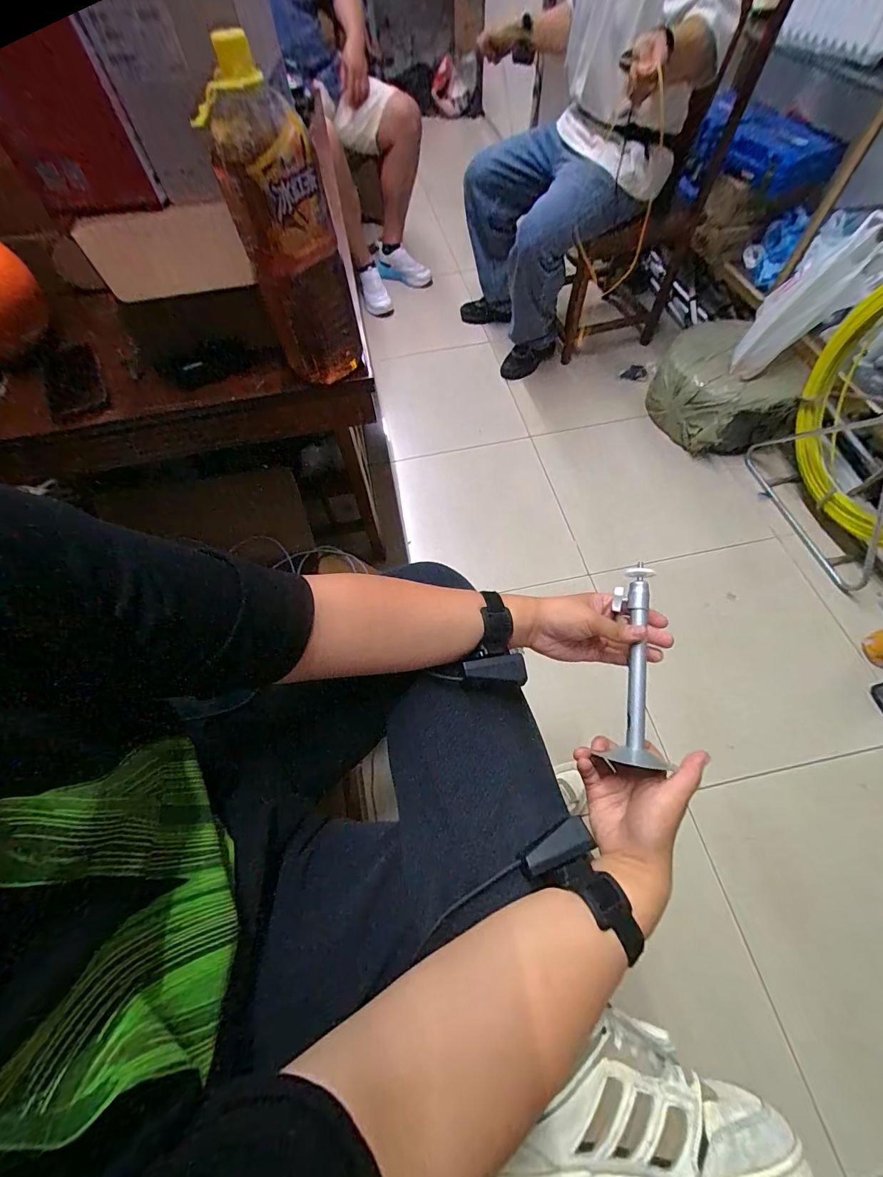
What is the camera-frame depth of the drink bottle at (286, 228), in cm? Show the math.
Edge pixels: (211, 31), (348, 376)
True size parallel to the image plane ≈ 43.8 cm
Size in the image = √((348 − 211)² + (376 − 31)²) = 371 px
Focal length ≈ 420 px
Distance from the camera = focal length × true size ÷ size in the image = 420 × 43.8 ÷ 371 = 49.6 cm
